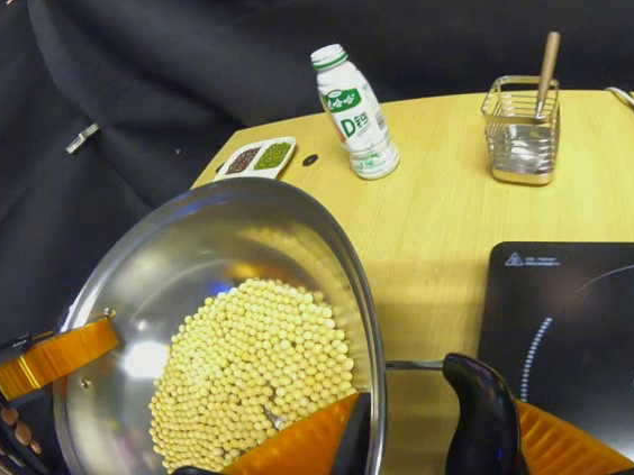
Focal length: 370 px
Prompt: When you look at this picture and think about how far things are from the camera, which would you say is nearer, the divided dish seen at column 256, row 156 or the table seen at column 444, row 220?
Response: The table

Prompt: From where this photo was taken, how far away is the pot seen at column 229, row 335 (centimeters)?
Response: ~22.7 centimeters

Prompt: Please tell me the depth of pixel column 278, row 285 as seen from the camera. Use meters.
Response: ~0.224 meters

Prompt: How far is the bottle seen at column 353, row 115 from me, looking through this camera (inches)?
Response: ~16.0 inches

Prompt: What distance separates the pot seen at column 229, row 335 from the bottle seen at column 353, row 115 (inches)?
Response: ~12.2 inches

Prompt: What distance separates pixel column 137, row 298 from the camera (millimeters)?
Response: ~256 millimeters

